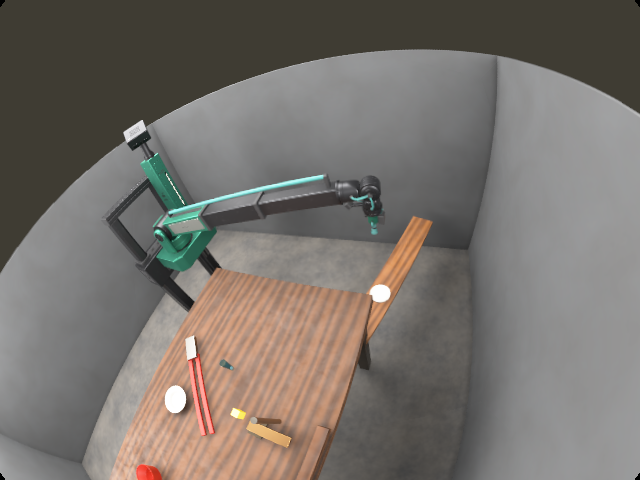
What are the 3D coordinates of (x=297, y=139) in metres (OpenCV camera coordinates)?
(-0.157, -0.702, 1.561)

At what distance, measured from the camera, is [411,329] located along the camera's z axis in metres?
1.434

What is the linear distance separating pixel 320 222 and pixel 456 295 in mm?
1281

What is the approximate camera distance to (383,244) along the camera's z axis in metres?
2.022

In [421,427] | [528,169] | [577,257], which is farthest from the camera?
[421,427]

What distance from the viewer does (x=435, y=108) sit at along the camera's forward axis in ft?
3.618

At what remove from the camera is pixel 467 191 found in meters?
1.397

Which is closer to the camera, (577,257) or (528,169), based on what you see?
(577,257)

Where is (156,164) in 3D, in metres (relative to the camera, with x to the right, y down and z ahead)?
(-0.859, -0.397, 1.005)

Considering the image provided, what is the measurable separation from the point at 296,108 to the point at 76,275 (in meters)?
2.222

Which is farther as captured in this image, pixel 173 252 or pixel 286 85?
pixel 286 85

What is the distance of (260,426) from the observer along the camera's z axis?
1.736 feet

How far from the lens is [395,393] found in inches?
45.85

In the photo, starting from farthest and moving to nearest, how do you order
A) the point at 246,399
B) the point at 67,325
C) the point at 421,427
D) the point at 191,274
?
the point at 191,274
the point at 67,325
the point at 421,427
the point at 246,399

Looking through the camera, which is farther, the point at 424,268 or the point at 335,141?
the point at 424,268

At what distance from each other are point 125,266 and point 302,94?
213.1 cm

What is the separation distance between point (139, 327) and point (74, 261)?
0.967m

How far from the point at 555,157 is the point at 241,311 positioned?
127.2cm

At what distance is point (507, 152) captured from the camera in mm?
884

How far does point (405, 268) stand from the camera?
4.066 ft

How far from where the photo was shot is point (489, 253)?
1189mm

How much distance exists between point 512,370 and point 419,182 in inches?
49.70

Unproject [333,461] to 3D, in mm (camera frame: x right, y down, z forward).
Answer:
(76, 1253, 935)
